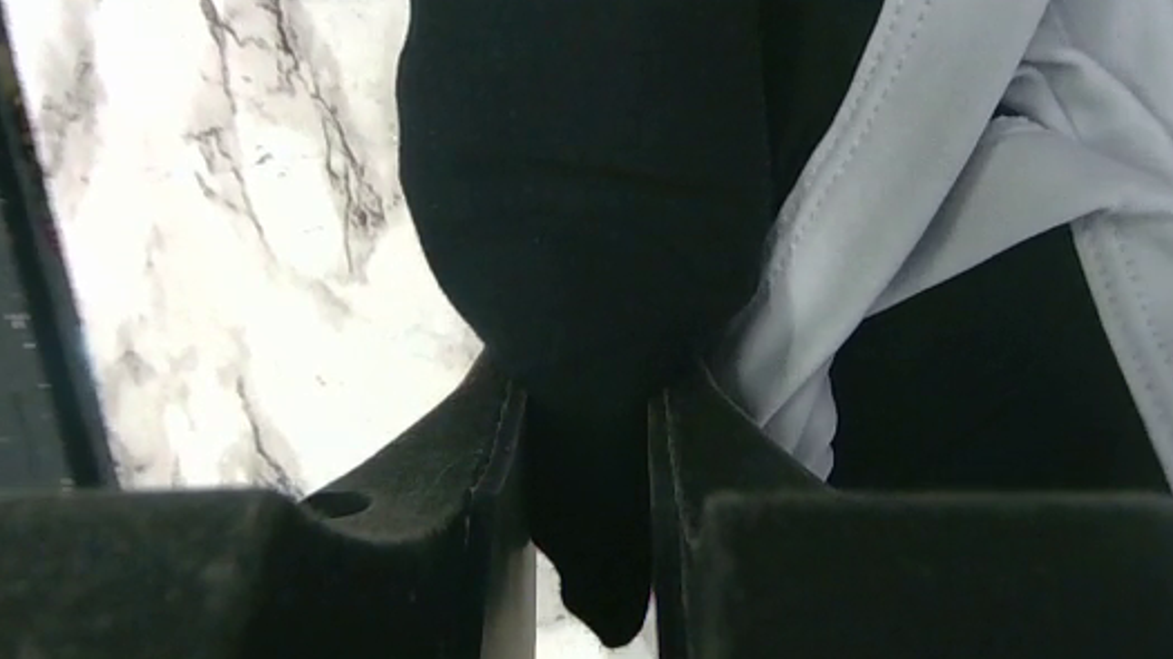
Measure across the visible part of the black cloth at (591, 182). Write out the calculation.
Physical size ≈ 5.4 cm
Opposite edges: (399, 108), (763, 249)
Size in the image = √((763 − 399)² + (249 − 108)²) = 390 px
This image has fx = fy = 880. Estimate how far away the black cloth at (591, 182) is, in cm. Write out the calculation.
Distance = focal length × physical size / size in the image = 880 × 5.4 / 390 = 12.2 cm
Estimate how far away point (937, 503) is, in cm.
3.4
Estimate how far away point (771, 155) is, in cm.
11.8
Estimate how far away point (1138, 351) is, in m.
0.111
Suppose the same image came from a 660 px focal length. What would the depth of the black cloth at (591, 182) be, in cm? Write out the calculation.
Distance = focal length × physical size / size in the image = 660 × 5.4 / 390 = 9.1 cm
